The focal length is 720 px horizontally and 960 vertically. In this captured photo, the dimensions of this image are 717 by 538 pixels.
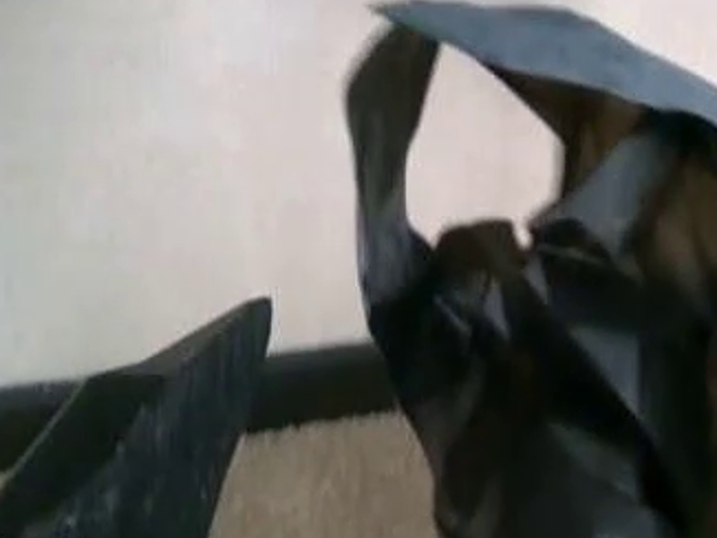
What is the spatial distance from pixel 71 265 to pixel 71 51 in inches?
3.70

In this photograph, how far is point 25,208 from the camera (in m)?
0.378

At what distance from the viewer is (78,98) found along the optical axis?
0.354 m

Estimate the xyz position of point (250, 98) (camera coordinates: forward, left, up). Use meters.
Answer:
(0.369, 0.050, 0.062)

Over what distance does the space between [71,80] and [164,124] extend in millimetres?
41

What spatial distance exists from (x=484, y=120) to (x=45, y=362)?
0.866 ft

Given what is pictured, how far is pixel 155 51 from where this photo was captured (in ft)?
1.141

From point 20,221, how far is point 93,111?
0.060 m

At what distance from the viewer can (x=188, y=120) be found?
0.368m

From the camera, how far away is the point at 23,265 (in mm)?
395

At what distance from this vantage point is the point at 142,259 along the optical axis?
40.7 cm

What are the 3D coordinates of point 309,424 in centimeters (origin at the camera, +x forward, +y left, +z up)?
(49.7, 3.1, -8.0)

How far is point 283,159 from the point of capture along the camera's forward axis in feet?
1.283

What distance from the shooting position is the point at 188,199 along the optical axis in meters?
0.393

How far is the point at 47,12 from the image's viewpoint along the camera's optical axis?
0.331 meters

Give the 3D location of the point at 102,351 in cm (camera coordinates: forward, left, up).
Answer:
(43.6, 14.1, -3.6)

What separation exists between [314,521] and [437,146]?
0.199 m
